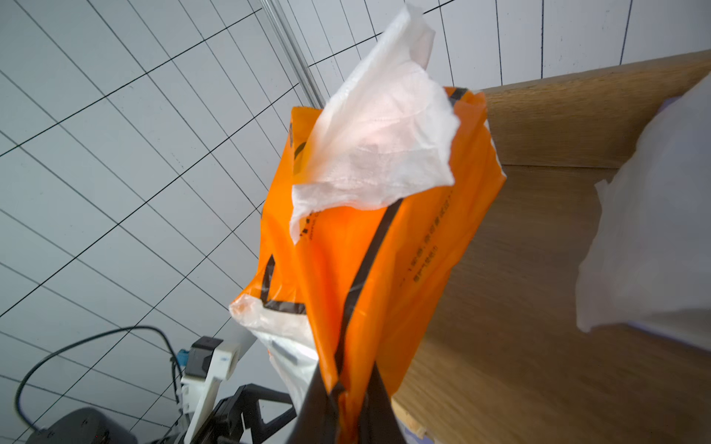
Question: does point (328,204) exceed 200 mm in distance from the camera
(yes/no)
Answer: No.

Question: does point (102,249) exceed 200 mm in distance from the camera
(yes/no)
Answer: Yes.

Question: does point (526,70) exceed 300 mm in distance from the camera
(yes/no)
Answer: Yes.

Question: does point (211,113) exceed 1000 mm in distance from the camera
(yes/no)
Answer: No.

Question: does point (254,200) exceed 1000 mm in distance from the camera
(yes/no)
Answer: No.

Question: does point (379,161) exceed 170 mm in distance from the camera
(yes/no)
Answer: No.

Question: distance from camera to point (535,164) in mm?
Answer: 251 mm.

